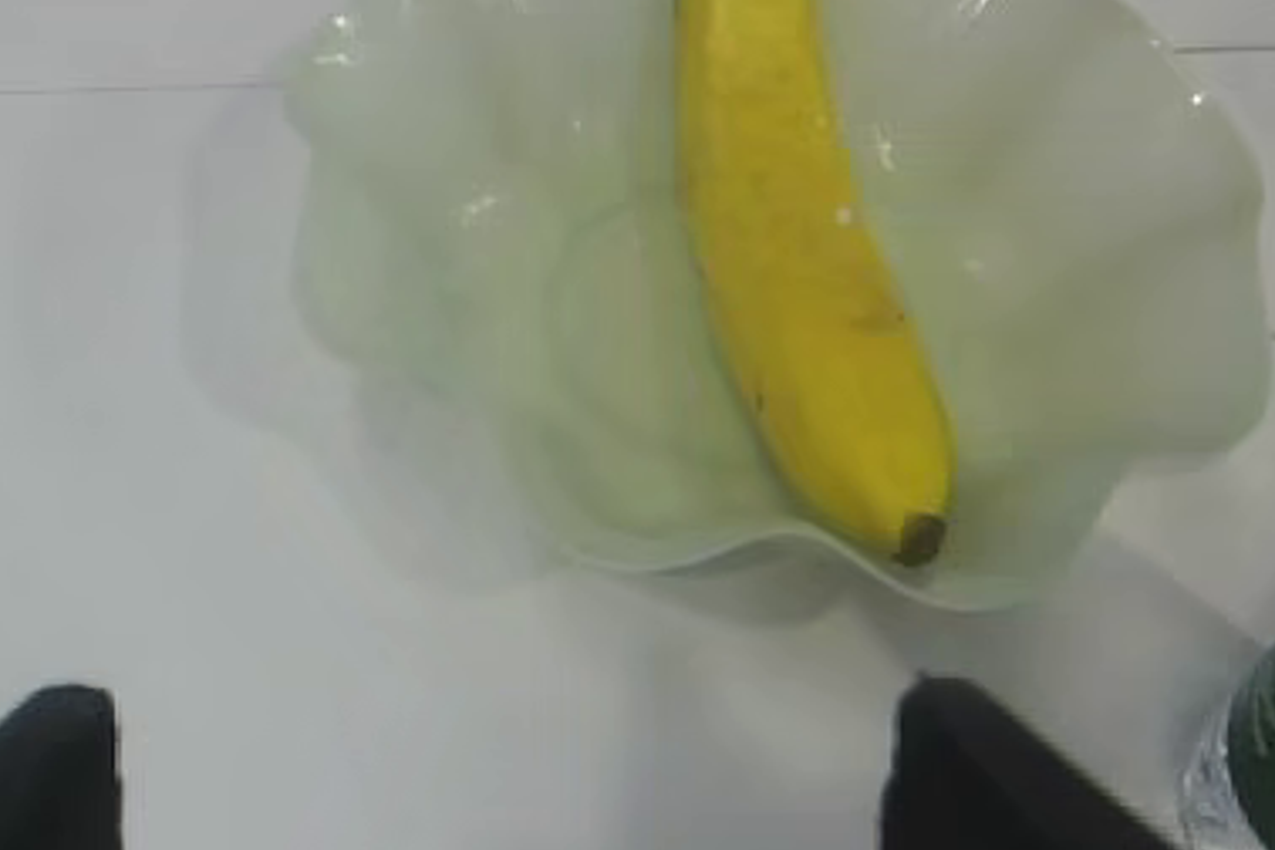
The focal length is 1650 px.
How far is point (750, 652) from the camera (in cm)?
35.4
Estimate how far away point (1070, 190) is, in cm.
40.2
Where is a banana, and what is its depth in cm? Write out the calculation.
Location: (794, 183)
Endpoints: (681, 194), (849, 154)
Span in pixels = √((849 − 681)² + (194 − 154)²) = 173 px
Actual span ≈ 4.1 cm
Distance from the camera = focal length × actual span / span in pixels = 1650 × 4.1 / 173 = 39.1 cm
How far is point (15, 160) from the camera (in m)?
0.43
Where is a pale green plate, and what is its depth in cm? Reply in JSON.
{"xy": [473, 254], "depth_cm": 41.3}
